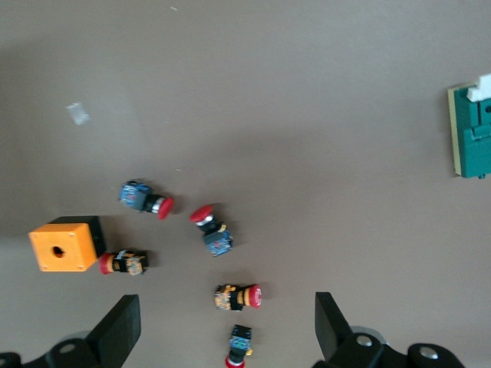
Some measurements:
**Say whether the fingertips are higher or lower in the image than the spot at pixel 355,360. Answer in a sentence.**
The fingertips are higher in the image.

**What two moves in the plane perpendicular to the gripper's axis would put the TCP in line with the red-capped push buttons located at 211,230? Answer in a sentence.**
Move the gripper 1.9 inches to the left and 1.3 inches down.

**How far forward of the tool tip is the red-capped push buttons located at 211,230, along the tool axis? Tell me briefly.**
12.1 inches or so.

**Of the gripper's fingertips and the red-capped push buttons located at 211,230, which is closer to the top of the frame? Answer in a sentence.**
The red-capped push buttons located at 211,230 is nearer the top of the frame than the gripper's fingertips.

